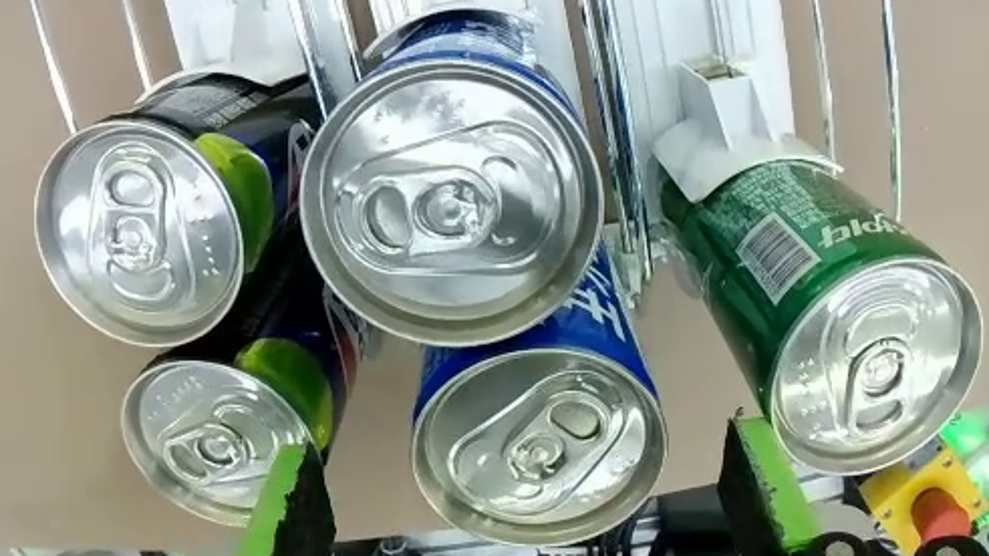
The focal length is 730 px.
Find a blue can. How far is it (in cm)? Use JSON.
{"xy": [538, 442], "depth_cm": 13.8}
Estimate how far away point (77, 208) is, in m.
0.144
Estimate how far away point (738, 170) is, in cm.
18.7
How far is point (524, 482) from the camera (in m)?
0.142
